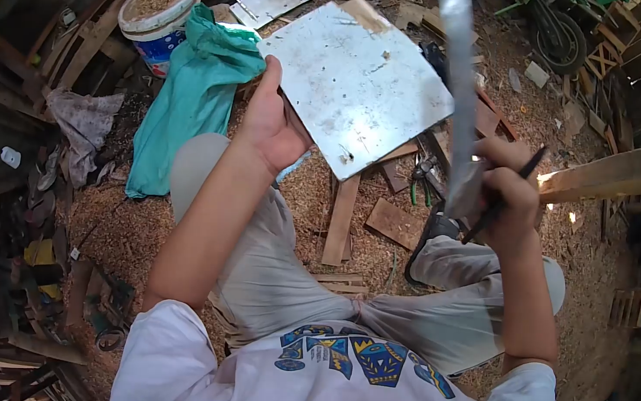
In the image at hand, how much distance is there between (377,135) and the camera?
0.29 meters

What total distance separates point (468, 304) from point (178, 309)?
1.436 feet

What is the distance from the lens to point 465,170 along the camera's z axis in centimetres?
17.0

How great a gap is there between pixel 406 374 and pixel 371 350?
0.201ft

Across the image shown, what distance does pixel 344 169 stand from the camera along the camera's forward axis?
293 millimetres

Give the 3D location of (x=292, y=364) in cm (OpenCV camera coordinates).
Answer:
(-3.4, 18.8, 26.3)

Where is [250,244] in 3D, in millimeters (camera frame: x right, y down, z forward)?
(-101, 65, 372)

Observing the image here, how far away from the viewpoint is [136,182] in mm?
720

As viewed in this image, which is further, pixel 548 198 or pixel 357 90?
pixel 548 198

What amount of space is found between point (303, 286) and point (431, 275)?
0.40 metres

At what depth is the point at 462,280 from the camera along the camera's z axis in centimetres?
53.2

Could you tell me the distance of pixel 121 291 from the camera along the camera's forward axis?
28.61 inches

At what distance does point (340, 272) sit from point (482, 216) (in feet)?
2.13

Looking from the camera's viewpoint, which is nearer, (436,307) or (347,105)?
(347,105)

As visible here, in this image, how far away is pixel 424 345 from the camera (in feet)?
1.32

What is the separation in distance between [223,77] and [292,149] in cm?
52.0

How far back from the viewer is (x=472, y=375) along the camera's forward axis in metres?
0.70

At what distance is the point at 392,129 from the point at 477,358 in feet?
1.37

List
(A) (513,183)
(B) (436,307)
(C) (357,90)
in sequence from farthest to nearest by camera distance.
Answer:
(B) (436,307), (C) (357,90), (A) (513,183)

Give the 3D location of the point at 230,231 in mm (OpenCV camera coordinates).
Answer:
(-106, 37, 301)

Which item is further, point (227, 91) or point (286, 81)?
point (227, 91)

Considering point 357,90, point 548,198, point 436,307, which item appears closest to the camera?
point 357,90

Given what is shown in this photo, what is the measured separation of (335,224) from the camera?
30.97 inches
